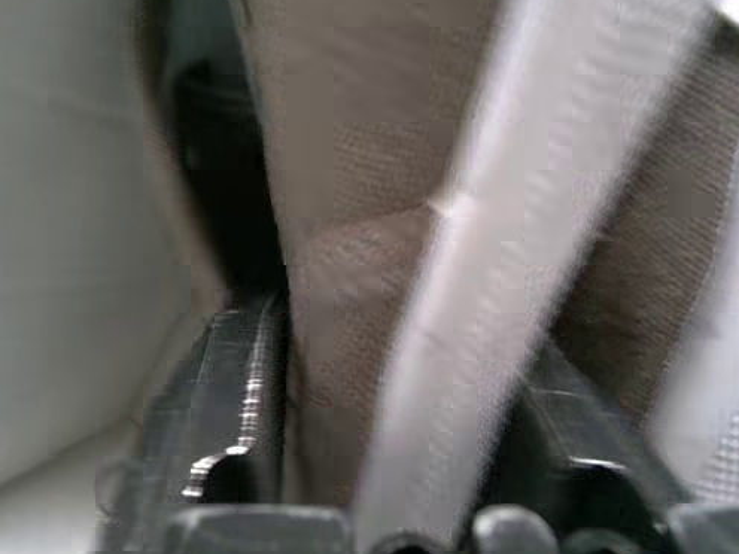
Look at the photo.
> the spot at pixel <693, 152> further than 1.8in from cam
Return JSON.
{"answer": true}
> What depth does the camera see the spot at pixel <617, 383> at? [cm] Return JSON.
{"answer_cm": 7.5}
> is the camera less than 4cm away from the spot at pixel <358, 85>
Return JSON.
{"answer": false}
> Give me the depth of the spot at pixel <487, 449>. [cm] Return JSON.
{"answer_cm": 6.5}
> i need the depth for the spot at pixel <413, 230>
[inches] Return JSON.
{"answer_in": 2.6}
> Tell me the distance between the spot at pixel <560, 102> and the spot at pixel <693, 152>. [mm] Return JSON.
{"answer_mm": 17}
